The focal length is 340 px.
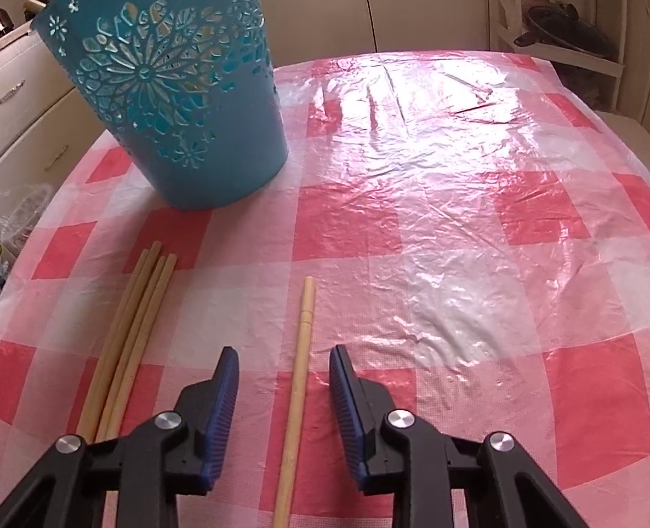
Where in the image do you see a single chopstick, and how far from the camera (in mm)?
(298, 374), 129 mm

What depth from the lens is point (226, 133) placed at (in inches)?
6.58

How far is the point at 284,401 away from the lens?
124mm

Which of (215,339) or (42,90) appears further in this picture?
(42,90)

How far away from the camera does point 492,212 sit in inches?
6.49

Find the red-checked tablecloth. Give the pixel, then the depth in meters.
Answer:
[422, 236], 0.164 meters

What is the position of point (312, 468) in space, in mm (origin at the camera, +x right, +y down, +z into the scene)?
(-3, 74, 106)

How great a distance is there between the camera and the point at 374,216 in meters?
0.177

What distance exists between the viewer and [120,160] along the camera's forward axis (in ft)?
0.900

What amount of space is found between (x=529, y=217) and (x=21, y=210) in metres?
1.190

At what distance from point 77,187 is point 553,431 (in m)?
0.393

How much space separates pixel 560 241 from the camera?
145 millimetres

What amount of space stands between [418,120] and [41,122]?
4.252ft

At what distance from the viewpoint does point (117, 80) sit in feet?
0.394

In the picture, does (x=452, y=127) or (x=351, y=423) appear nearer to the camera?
(x=351, y=423)

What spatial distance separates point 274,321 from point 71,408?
4.79 inches

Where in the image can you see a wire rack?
[577, 58]

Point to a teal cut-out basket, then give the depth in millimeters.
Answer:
(170, 89), 133 millimeters

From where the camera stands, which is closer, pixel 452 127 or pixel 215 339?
pixel 215 339

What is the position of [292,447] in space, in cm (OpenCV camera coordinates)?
(-1.1, 6.8, 11.1)

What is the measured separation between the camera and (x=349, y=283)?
15.4cm
